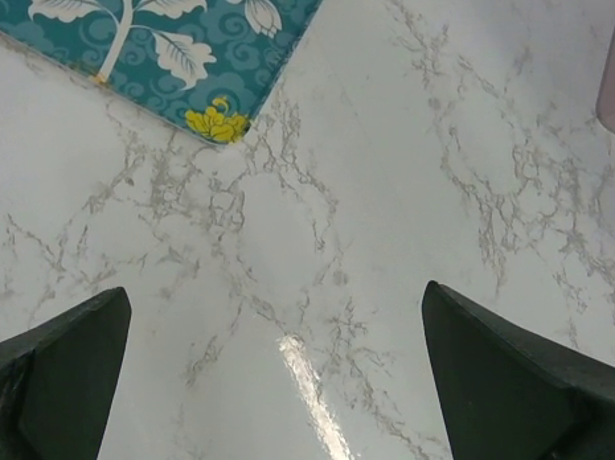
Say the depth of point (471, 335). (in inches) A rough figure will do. 4 inches from the camera.
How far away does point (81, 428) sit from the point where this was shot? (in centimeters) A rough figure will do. Looks like 11 centimeters.
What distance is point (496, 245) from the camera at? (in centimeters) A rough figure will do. It's roughly 46 centimeters from the lens.
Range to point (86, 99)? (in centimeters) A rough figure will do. The depth is 39 centimeters.
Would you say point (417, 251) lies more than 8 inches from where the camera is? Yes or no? Yes
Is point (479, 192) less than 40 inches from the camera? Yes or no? Yes
